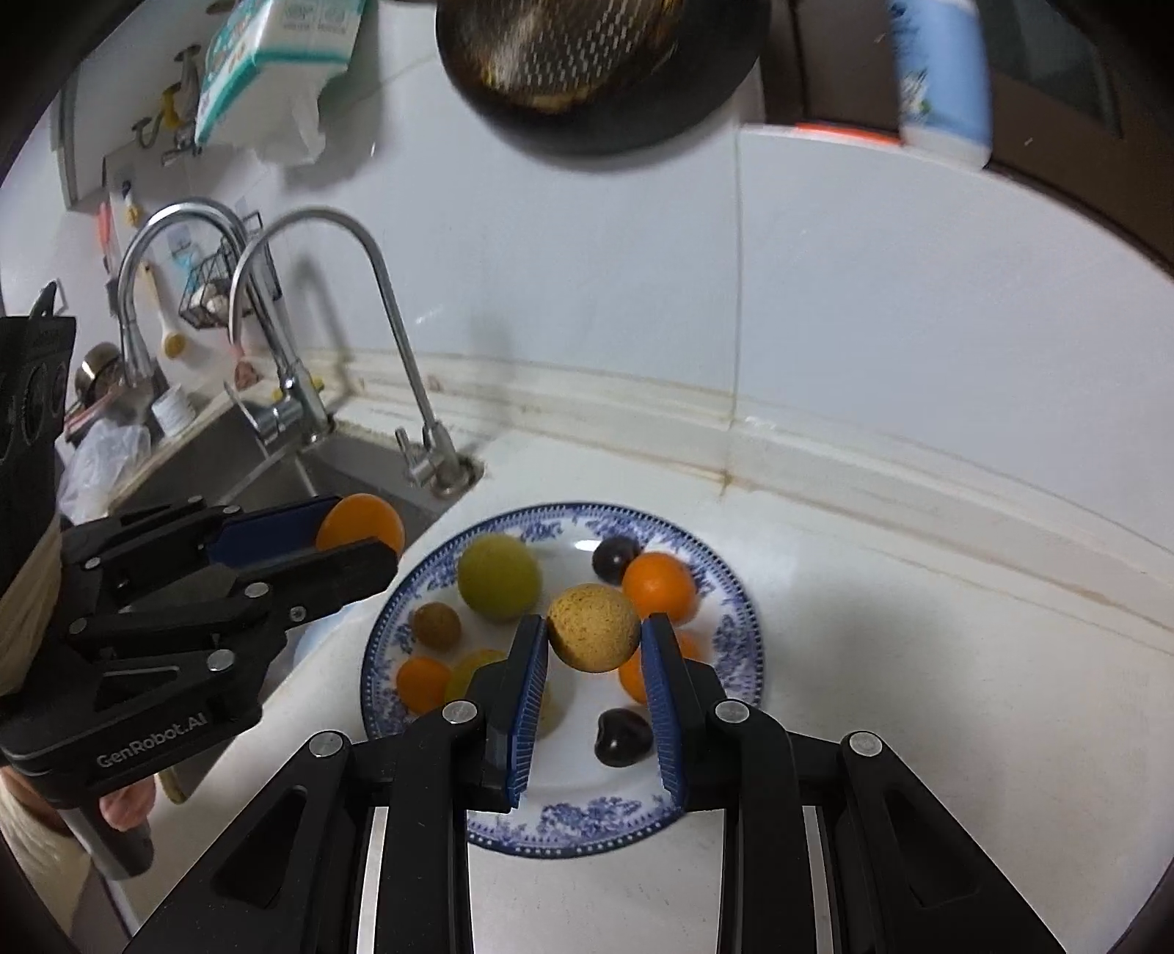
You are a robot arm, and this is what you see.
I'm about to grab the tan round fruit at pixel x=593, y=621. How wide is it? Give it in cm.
around 2.4 cm
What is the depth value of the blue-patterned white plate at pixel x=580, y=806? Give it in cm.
around 16.5 cm
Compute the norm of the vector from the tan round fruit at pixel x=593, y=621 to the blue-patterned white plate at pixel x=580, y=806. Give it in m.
around 0.115 m
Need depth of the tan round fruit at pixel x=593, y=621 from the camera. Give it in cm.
around 11.2 cm
